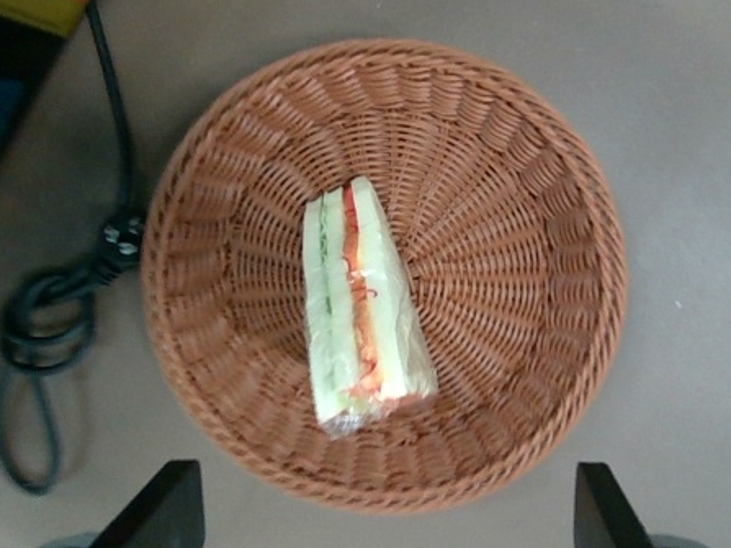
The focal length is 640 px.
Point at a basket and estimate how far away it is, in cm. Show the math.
Location: (550, 161)
Edges: (204, 112), (563, 435)
Size in pixels = √((563 − 204)² + (435 − 112)²) = 483 px
Physical size ≈ 29.2 cm
Depth = focal length × physical size / size in pixels = 640 × 29.2 / 483 = 38.7 cm
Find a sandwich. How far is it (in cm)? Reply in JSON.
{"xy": [358, 300], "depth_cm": 34.9}
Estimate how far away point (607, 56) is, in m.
0.42
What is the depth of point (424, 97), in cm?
39.4
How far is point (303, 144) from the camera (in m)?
0.41
